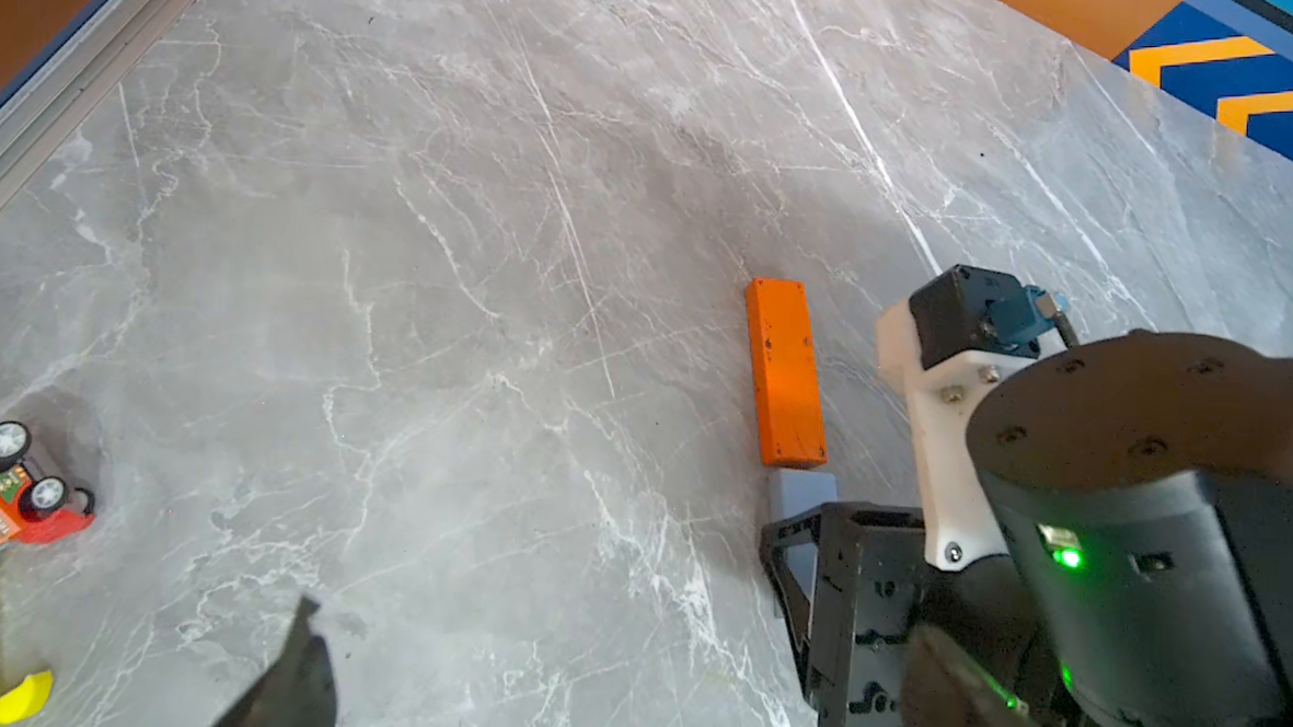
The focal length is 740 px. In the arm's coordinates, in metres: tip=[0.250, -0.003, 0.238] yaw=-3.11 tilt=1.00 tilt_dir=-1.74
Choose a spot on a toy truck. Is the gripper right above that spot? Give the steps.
Toy truck: at (8, 487)
Going straight down, the gripper lands at: (454, 682)
Offset right in the image ≈ -0.156 m
Offset up in the image ≈ 0.053 m
Image right, in the arm's axes = (cos(yaw), sin(yaw)) = (cos(-3.11), sin(-3.11)) = (-1.000, -0.032)
Image up, in the arm's axes = (-sin(yaw), cos(yaw)) = (0.032, -1.000)
Move = offset right * image right + offset up * image up = -0.156 * (-1.000, -0.032) + 0.053 * (0.032, -1.000) = (0.158, -0.048) m
Target = tip + move = (0.250, -0.003) + (0.158, -0.048) = (0.408, -0.051) m
Length of the move = sqrt(0.158^2 + (-0.048)^2) = 0.165 m
Lined up (within 0.02 m)? 0.165 >= 0.02, so no
